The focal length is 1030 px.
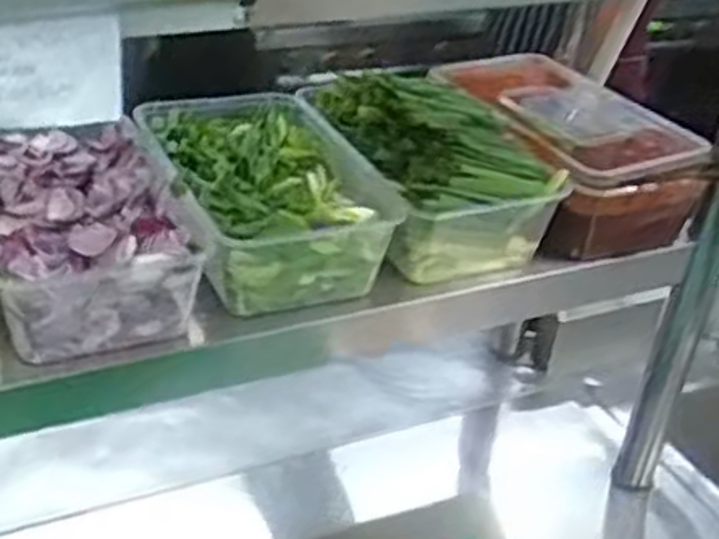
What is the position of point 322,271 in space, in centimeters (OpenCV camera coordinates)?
(-2.9, 0.2, 79.3)

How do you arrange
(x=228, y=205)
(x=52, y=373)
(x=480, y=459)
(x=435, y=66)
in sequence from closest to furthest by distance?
(x=52, y=373), (x=228, y=205), (x=435, y=66), (x=480, y=459)

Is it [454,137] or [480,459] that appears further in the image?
[480,459]

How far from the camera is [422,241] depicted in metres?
0.845

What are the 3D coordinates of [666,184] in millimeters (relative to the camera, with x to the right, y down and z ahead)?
(273, -75, 922)

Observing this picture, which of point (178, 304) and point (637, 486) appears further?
point (637, 486)

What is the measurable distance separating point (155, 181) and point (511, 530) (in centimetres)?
63.5

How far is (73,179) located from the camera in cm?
83.1

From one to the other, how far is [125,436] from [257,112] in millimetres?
383

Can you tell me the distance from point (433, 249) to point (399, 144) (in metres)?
0.119

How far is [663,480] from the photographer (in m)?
1.176

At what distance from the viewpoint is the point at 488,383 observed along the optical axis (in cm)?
130.5

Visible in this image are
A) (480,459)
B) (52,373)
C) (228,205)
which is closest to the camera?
(52,373)

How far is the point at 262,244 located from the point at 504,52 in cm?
47.1

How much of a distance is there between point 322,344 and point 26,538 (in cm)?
43.3

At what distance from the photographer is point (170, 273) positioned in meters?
0.716

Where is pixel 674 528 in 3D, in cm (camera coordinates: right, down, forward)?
(34.2, 28.2, 112.5)

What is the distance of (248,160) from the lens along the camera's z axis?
90.7 centimetres

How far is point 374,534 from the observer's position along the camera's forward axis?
107.1 cm

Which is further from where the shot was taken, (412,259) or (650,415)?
(650,415)

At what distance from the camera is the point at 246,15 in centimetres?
63.1

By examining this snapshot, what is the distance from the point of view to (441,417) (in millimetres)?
1210

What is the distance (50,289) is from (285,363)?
21.1 cm
